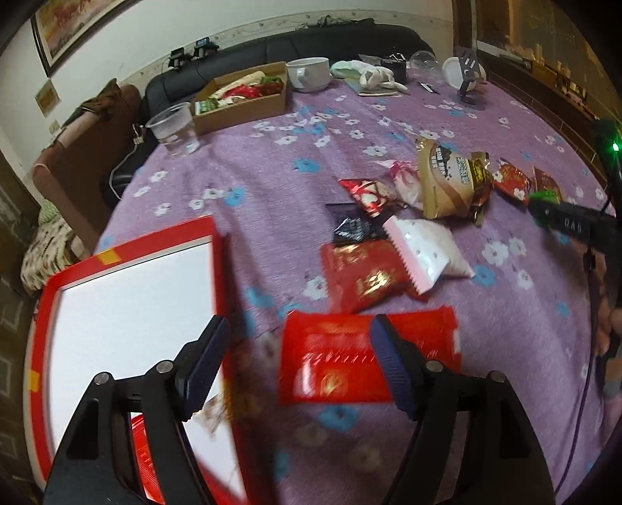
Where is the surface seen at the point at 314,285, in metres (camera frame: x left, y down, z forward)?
(-0.010, 0.021, 0.165)

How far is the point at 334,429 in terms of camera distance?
108 mm

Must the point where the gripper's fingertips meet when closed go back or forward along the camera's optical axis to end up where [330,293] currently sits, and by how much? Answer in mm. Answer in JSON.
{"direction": "forward", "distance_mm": 27}

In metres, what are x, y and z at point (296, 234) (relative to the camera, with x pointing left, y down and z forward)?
(0.002, -0.017, 0.193)

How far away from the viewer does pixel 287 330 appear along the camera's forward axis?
0.463 feet

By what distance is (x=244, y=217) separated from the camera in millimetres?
212

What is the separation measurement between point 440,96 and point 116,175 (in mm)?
1297

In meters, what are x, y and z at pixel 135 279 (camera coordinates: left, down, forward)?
(0.152, 0.023, 0.185)

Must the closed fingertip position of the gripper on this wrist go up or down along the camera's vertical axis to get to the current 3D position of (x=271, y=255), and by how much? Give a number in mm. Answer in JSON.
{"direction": "up", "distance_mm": 35}

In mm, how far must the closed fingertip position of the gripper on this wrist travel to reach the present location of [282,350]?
25

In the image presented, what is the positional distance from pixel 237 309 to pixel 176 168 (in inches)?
9.53

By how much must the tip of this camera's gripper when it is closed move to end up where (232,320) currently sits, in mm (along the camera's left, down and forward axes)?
(46, 10, 27)

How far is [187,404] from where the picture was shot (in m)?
0.06

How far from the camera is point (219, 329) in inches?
3.81

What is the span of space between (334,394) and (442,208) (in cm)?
14.2

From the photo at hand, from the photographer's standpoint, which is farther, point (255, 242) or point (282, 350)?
point (255, 242)

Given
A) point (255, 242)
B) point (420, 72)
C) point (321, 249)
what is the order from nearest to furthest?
point (321, 249)
point (255, 242)
point (420, 72)

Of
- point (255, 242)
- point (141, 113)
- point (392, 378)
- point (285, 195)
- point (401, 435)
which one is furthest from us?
point (141, 113)

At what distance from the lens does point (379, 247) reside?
0.15 m

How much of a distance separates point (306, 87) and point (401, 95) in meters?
0.18

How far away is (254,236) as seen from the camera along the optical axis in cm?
19.8

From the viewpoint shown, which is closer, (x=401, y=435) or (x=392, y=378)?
(x=392, y=378)

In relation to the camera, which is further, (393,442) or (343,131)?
(343,131)

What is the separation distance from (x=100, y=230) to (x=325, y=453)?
4.437 ft

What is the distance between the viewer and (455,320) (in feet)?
0.42

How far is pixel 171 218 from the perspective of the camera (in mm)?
231

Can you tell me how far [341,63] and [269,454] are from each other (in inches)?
23.83
